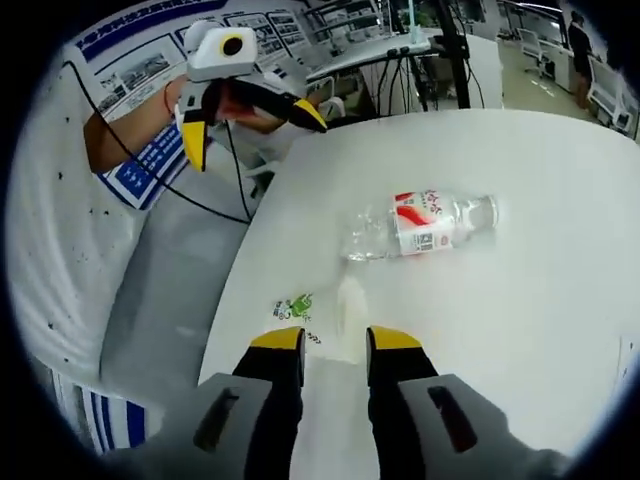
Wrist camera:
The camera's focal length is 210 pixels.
The point at (465,349) is at a depth of thirteen centimetres.
In terms of distance to the camera, between the point at (212,205) and the point at (335,239) the larger belongs to the point at (212,205).
In camera coordinates, the point at (248,275) has a depth of twenty-nine centimetres.
Between the point at (161,324) and the point at (430,352), the one that lies farther from the camera is the point at (161,324).
The depth of the point at (503,308) is fourteen centimetres.
The real-world distance between the point at (161,324) and the point at (212,205) is approximately twenty-three centimetres.
